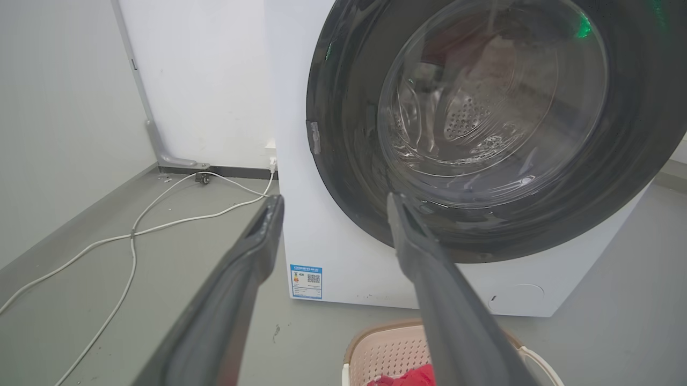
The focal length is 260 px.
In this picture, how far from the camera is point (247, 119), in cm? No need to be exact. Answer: I'd estimate 109 cm.
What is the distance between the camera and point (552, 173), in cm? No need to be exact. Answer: Roughly 41 cm.
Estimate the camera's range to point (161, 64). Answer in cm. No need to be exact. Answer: Estimated at 98 cm.
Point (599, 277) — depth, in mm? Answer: About 736 mm from the camera.
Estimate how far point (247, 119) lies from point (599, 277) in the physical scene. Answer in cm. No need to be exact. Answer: That's roughly 132 cm.
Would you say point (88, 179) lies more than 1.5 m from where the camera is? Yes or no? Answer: No
